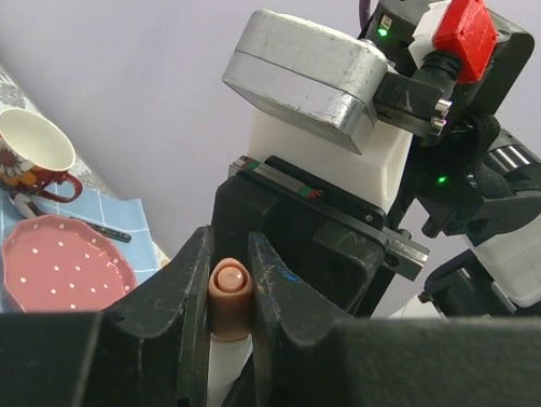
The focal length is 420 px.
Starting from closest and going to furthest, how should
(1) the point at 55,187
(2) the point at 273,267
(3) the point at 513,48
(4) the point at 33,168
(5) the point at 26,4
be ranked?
(2) the point at 273,267 < (3) the point at 513,48 < (4) the point at 33,168 < (1) the point at 55,187 < (5) the point at 26,4

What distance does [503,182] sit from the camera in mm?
235

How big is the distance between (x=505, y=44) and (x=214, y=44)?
592 mm

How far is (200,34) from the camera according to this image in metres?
0.696

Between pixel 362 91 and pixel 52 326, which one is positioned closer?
pixel 52 326

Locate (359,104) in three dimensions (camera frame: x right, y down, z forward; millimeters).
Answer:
(23, -26, 111)

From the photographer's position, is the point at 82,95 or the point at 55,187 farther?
the point at 82,95

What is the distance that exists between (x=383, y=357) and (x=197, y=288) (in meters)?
0.066

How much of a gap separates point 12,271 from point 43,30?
20.45 inches

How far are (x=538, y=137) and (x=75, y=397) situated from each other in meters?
0.736

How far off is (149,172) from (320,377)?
76.7cm

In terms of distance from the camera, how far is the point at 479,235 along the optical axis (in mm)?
252

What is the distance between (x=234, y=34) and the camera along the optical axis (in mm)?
687

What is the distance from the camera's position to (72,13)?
727mm

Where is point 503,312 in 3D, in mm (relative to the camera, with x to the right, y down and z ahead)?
(220, 103, 418)

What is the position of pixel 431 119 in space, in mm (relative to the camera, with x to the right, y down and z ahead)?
(43, -23, 117)

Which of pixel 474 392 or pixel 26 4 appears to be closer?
pixel 474 392

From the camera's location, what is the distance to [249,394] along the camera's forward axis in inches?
6.01

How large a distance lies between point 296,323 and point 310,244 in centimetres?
6.9

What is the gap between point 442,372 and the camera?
0.032m

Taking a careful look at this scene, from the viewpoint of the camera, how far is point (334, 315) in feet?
0.265

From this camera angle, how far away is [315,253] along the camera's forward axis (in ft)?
0.467

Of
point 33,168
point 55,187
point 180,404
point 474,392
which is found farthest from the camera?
point 55,187
